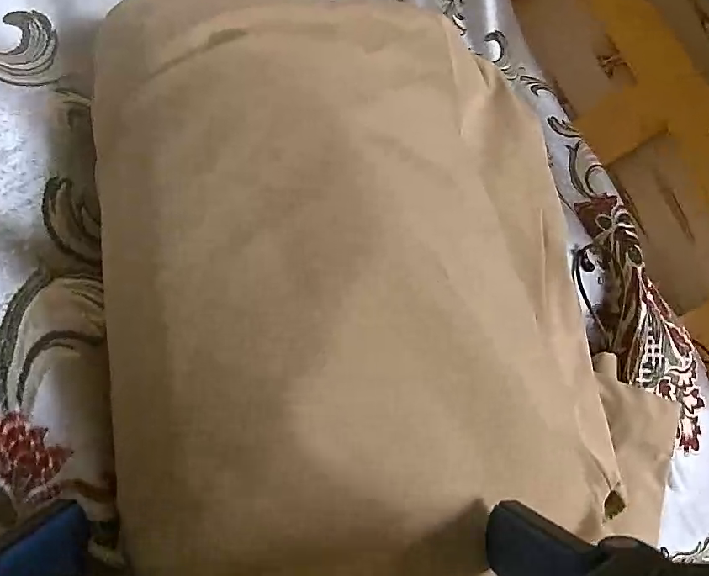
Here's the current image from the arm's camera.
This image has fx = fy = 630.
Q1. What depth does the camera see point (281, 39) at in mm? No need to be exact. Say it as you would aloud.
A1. One hundred eighty-eight millimetres.

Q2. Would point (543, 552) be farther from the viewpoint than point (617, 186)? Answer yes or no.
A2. No.

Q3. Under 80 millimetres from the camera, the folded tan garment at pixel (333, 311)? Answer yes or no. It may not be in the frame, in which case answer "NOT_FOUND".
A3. No.

